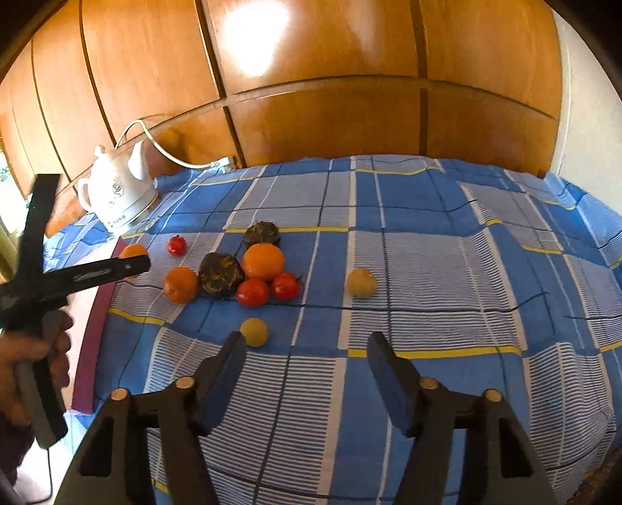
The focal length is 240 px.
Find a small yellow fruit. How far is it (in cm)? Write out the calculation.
Position in the image: (254, 331)
Edge pixels: (248, 318), (262, 346)
Apparent span = √((262 - 248)² + (346 - 318)²) = 31 px
Actual span ≈ 2.6 cm
Depth = focal length · actual span / apparent span = 240 · 2.6 / 31 = 20.1 cm
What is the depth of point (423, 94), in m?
0.315
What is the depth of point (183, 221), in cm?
35.3
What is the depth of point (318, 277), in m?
0.239
